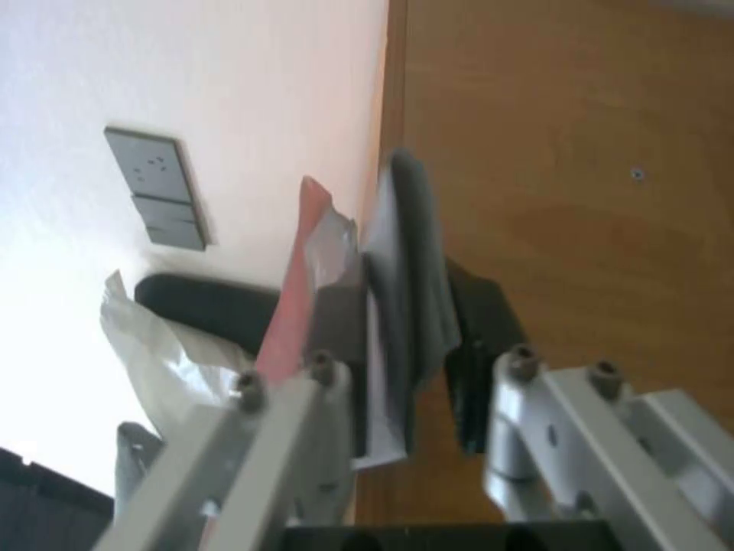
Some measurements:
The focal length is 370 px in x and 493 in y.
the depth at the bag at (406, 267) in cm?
11.1 cm
